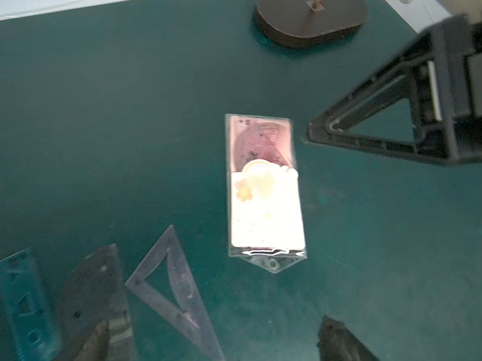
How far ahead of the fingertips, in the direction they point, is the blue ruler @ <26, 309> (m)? 0.096 m.
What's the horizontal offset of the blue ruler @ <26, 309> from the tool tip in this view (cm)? Left: 15.9 cm.
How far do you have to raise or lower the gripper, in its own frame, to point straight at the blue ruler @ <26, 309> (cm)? Down: 10.2 cm.
